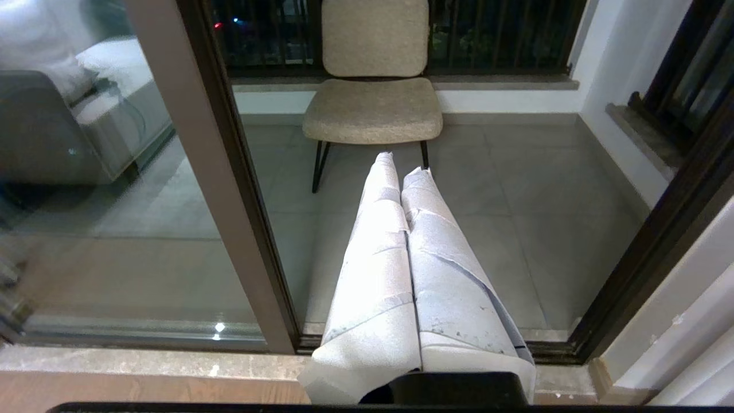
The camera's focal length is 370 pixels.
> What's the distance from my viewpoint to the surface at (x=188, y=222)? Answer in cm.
The surface at (x=188, y=222) sits about 91.5 centimeters away.
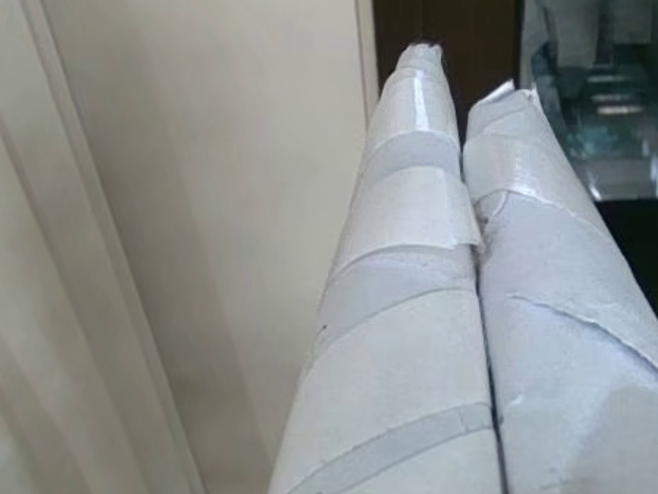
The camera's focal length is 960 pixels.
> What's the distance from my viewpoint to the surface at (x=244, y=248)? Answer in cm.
The surface at (x=244, y=248) sits about 73.9 centimeters away.
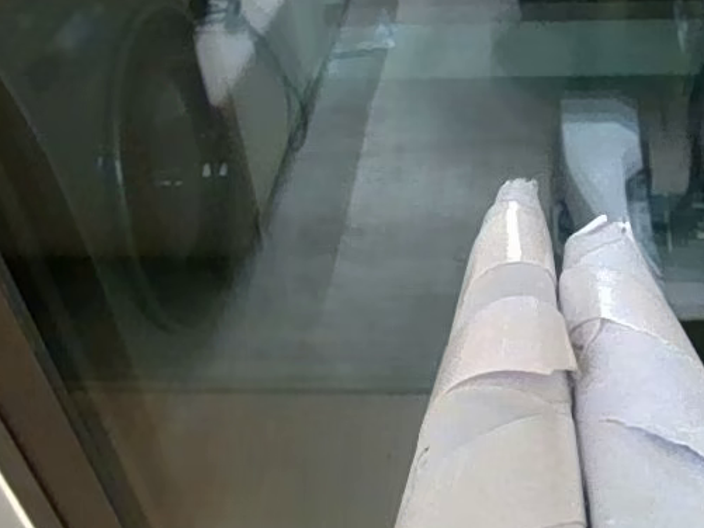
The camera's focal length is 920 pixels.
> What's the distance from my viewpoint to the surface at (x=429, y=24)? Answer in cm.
The surface at (x=429, y=24) sits about 68.6 centimeters away.
